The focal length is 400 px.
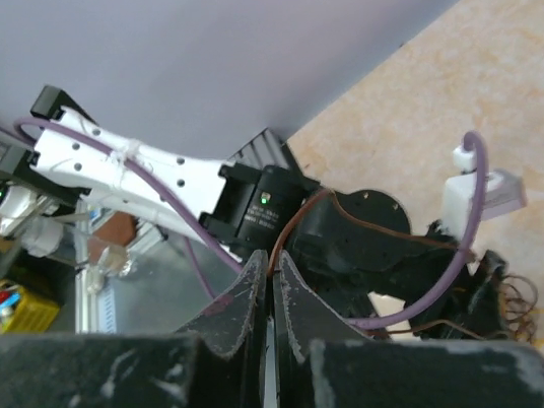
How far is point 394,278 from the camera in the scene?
313 mm

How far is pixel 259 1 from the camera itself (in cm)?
60.0

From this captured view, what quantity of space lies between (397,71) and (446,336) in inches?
18.53

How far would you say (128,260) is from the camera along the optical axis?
0.844m

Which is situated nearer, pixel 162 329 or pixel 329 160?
pixel 329 160

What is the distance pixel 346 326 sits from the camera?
0.080 meters

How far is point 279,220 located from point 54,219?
595 mm

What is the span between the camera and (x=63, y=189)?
1.276 feet

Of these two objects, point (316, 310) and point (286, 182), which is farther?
point (286, 182)

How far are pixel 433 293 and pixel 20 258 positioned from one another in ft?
9.544

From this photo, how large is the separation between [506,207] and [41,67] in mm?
616

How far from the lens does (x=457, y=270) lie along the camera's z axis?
295mm

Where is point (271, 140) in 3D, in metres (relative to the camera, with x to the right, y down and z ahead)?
(-0.001, -0.120, 0.756)

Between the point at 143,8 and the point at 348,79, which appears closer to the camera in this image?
the point at 143,8

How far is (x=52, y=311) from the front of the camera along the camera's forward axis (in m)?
2.441

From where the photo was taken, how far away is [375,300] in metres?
0.517

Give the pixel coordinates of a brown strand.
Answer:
(297,215)

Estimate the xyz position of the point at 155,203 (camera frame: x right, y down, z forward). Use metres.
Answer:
(-0.098, 0.000, 0.337)
